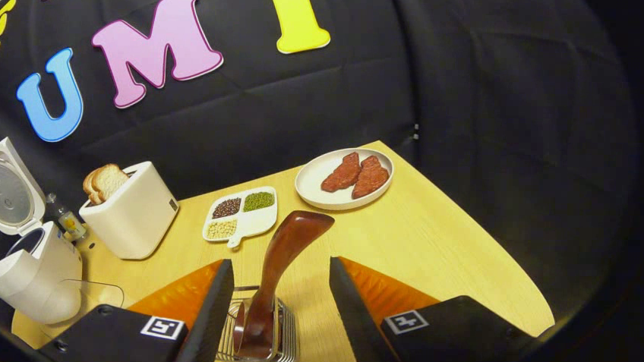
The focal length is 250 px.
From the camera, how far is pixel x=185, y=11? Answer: 438 mm
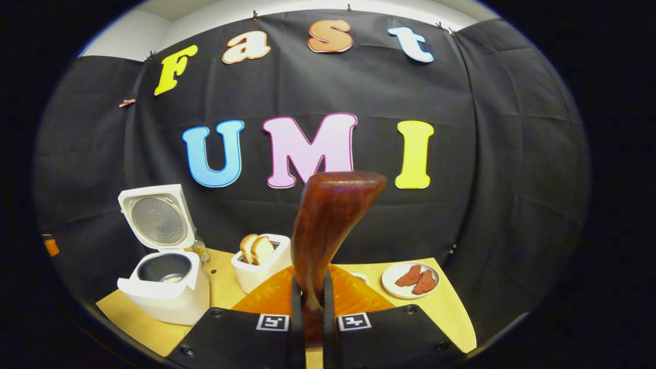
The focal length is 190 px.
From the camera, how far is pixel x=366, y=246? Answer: 801 mm
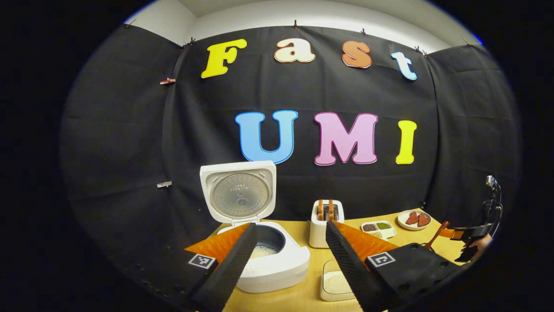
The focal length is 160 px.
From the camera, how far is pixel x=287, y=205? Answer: 811 mm
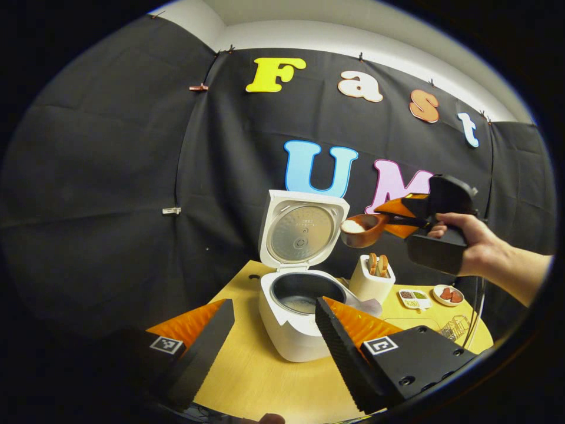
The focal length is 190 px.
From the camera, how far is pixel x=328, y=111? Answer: 743 mm
